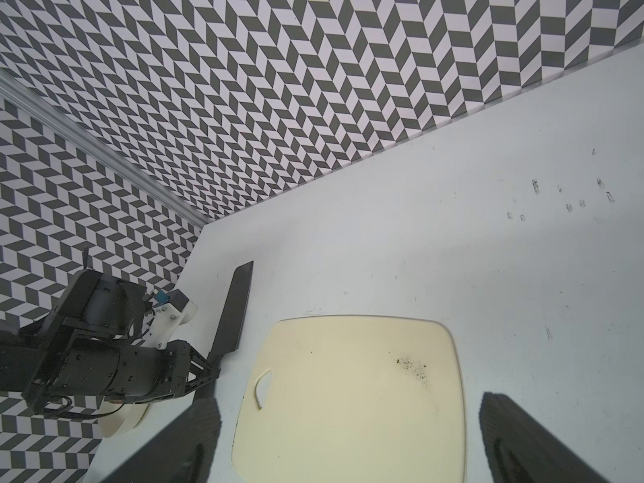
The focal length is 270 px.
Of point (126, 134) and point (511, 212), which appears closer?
point (511, 212)

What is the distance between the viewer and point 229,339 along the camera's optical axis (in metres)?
0.460

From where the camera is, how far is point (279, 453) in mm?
299

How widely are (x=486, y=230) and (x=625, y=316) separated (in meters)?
0.128

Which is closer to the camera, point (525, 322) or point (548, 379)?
point (548, 379)

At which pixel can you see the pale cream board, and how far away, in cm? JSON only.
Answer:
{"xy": [350, 377], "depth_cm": 30.2}

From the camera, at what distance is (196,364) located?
1.380ft

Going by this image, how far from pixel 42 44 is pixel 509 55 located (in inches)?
30.29

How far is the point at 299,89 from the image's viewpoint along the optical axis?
463 mm

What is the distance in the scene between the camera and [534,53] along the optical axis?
0.368 metres

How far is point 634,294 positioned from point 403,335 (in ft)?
0.609

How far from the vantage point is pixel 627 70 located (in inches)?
12.68

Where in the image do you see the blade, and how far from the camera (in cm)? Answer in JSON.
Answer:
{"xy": [234, 308], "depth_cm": 49.7}

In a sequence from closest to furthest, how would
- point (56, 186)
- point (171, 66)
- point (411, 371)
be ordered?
point (411, 371), point (171, 66), point (56, 186)

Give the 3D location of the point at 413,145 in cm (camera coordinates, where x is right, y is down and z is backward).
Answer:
(15.2, -14.9, -45.6)

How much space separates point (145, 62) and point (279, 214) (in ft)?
1.109

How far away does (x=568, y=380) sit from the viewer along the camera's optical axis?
0.688 feet

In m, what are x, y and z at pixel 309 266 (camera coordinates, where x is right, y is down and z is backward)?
(-0.020, 0.038, -0.440)

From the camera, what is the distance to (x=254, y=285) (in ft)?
1.637
